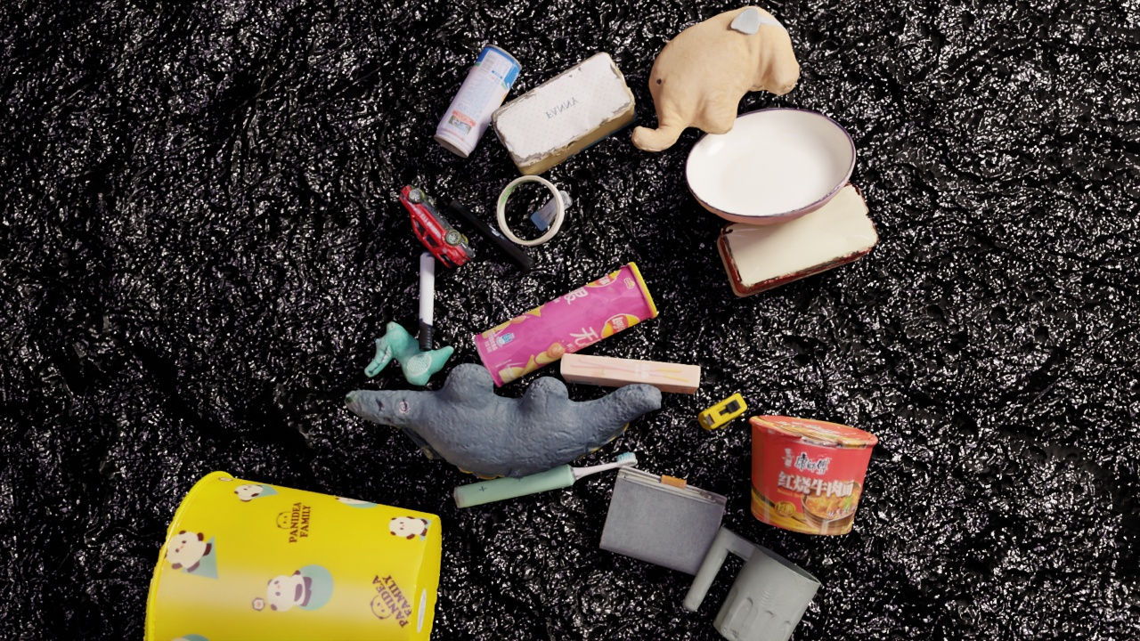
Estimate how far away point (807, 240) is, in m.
0.922
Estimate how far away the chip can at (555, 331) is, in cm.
97.6
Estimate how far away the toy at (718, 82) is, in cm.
99.1
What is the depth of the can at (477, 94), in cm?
102.6
